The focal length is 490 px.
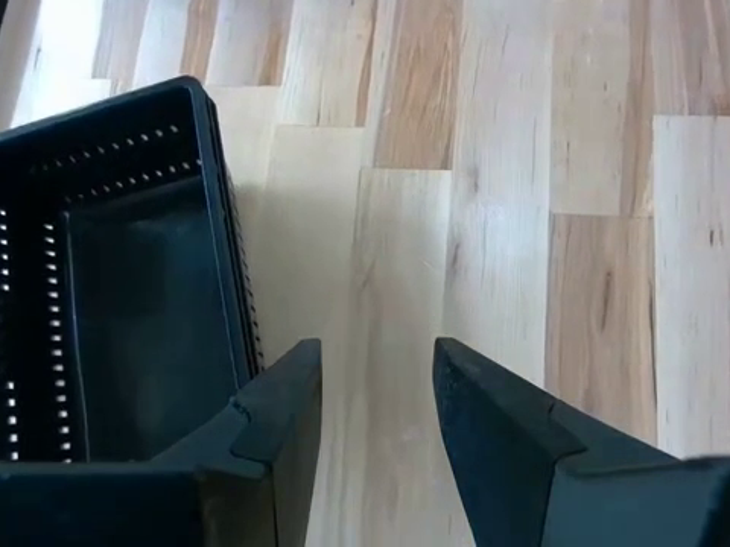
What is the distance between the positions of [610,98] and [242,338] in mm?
195

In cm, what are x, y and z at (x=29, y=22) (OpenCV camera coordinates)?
(-19.8, -14.9, 27.9)

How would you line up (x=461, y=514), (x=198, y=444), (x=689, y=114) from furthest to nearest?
1. (x=689, y=114)
2. (x=461, y=514)
3. (x=198, y=444)

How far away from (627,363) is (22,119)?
0.329 meters

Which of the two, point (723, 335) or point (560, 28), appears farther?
point (560, 28)

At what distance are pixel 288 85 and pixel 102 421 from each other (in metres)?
0.186

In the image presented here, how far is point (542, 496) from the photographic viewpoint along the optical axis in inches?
2.47

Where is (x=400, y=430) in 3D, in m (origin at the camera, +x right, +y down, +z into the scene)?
(0.015, 0.067, 0.210)

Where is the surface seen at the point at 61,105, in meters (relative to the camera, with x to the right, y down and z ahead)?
(-0.168, -0.093, 0.263)

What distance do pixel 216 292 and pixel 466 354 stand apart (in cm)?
15.6

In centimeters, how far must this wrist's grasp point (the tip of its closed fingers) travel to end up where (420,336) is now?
10.9

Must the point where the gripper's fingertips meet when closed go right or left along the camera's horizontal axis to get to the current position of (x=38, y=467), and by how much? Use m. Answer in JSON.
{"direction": "left", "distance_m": 0.028}

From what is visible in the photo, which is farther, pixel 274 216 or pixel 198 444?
pixel 274 216

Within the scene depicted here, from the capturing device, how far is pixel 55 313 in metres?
0.222

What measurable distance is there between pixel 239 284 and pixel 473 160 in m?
0.125

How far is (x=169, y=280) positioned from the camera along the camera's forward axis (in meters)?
0.229

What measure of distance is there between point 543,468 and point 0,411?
21.5 centimetres

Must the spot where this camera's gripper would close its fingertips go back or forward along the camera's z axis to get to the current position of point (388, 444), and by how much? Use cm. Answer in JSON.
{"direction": "forward", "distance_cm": 9.9}

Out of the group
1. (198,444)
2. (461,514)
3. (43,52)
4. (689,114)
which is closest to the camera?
(198,444)

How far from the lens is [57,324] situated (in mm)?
221

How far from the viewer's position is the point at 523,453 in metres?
0.067

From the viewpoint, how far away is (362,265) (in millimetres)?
227

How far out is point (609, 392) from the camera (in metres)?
0.204

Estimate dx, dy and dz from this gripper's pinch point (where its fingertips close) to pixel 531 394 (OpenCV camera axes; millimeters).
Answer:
(22, -1, -31)

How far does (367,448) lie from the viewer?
0.210m

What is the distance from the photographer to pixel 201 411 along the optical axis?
0.216 metres

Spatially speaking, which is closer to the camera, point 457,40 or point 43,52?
point 457,40
